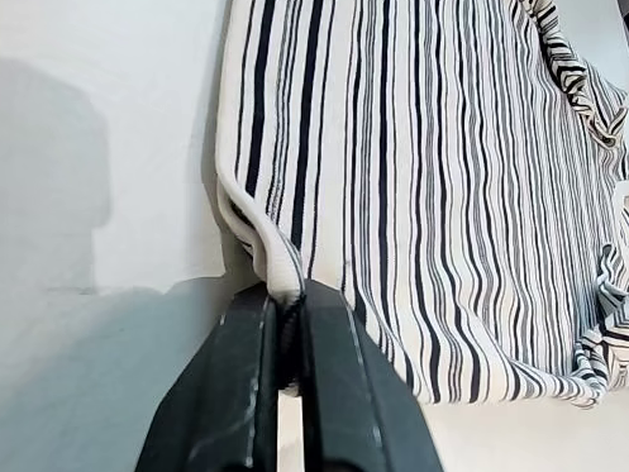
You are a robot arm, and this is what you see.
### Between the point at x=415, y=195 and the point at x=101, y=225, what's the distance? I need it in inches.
~4.6 inches

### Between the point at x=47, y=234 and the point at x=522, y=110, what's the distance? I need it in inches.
~10.3 inches

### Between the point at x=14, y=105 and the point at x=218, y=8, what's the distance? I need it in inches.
~2.6 inches

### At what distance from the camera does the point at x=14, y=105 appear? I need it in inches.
~3.1 inches

